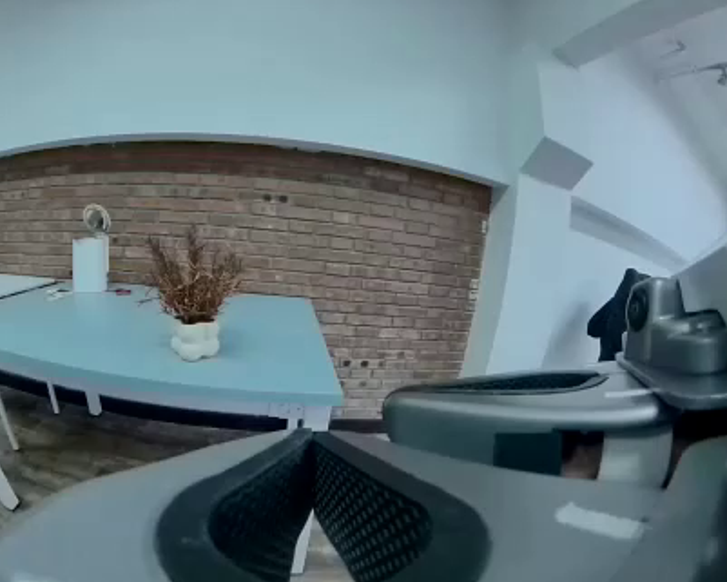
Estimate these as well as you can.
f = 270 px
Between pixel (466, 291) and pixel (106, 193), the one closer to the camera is pixel (106, 193).
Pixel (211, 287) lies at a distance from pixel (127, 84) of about 112.4 cm.
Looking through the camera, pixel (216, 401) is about 40.8 cm away.
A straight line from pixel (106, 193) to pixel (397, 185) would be 135.5 cm long.
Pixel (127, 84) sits 71.1 cm from the camera.
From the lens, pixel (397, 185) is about 123.9 cm away.
